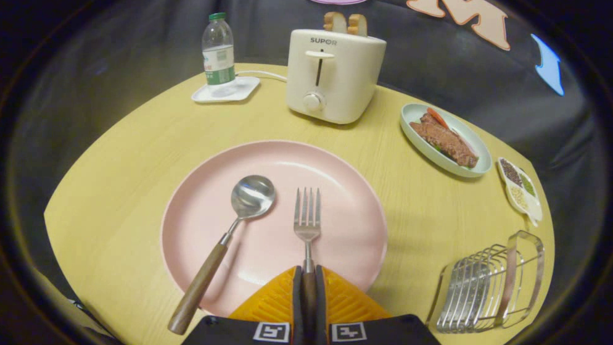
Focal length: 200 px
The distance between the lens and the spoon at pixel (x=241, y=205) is nineteen centimetres.
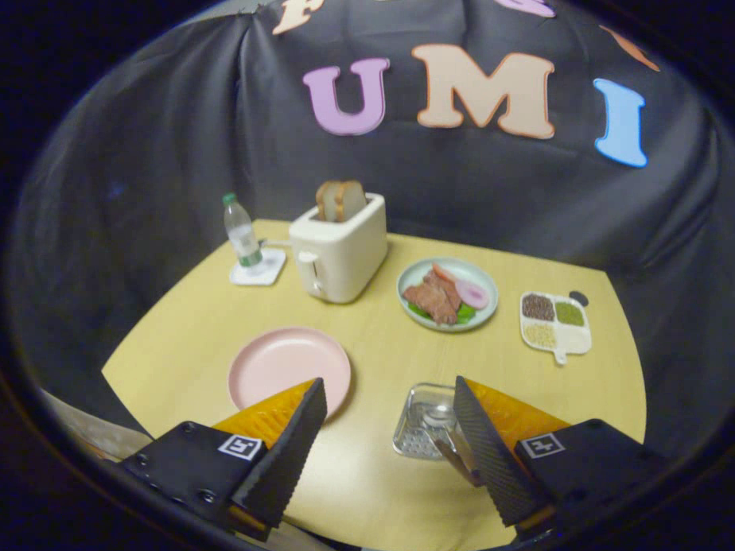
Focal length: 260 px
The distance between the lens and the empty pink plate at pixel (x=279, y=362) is forty-one centimetres.
